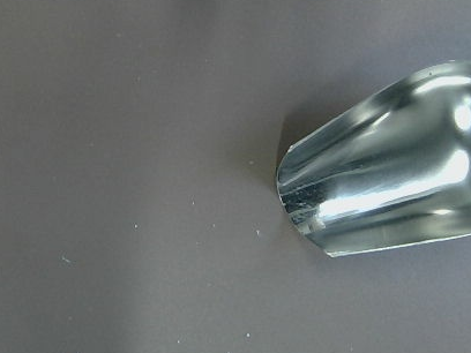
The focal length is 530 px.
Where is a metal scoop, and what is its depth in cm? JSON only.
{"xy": [421, 159], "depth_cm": 30.6}
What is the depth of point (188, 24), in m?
0.327
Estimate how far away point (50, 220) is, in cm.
32.2
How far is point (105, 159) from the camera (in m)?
0.324
